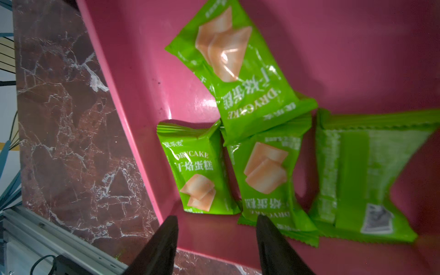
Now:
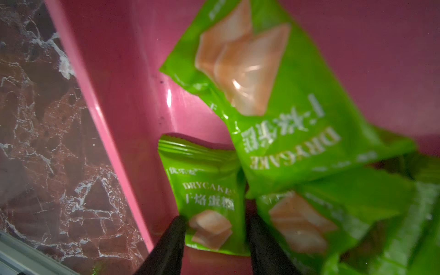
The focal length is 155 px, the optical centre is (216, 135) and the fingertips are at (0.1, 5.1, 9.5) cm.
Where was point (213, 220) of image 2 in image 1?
[200, 179]
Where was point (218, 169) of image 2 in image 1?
[197, 138]
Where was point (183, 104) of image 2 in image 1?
[175, 97]
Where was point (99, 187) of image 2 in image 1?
[120, 176]
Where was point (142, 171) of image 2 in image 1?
[148, 152]
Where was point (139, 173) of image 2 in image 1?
[147, 154]
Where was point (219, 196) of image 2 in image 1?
[201, 161]
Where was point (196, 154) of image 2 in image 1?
[183, 131]
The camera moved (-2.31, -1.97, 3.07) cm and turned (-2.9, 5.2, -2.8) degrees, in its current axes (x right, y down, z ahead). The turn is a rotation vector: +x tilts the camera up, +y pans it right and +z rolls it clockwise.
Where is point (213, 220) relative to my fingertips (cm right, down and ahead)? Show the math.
In image 1: (200, 179)
Lens distortion: small
With the camera's turn undone = (200, 179) rotated by (2.9, -5.2, 2.8) degrees = (184, 170)
Shift in y = 170 - 220 = -50 px
Pixels from centre = 170 - 135 = 35 px
Depth = (focal length * move down - pixels from centre * move ahead) / shift = (155 * (-1.97) - 35 * 3.07) / (-50) = (-305.35 - 107.45) / (-50) = -412.8 / (-50) = 8.3 cm
Right of the camera: about -0.1 cm
Down from the camera: about 4.2 cm
From the fingertips = (right, down, depth) - fingertips = (-0.1, 4.2, 8.3) - (0.1, 5.1, 9.5) = (-0.2, -0.9, -1.2) cm
Between the fingers? maybe
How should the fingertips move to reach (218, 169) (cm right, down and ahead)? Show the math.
In image 1: (197, 138)
Lens distortion: small
With the camera's turn undone = (197, 138) rotated by (2.9, -5.2, 2.8) degrees = (183, 129)
Shift in y = 129 - 169 = -40 px
Pixels from centre = 129 - 135 = -6 px
Depth = (focal length * move down - pixels from centre * move ahead) / shift = (155 * (-1.97) - (-6) * 3.07) / (-40) = (-305.35 - (-18.42)) / (-40) = -286.93 / (-40) = 7.2 cm
Right of the camera = (x - centre x) * depth / focal length = (218 - 216) * 7.2 / 155 = 0.1 cm
Down from the camera = (y - centre y) * depth / focal length = (169 - 135) * 7.2 / 155 = 1.6 cm
From the fingertips = (right, down, depth) - fingertips = (0.1, 1.6, 7.2) - (0.1, 5.1, 9.5) = (0.0, -3.5, -2.3) cm
Between the fingers? no
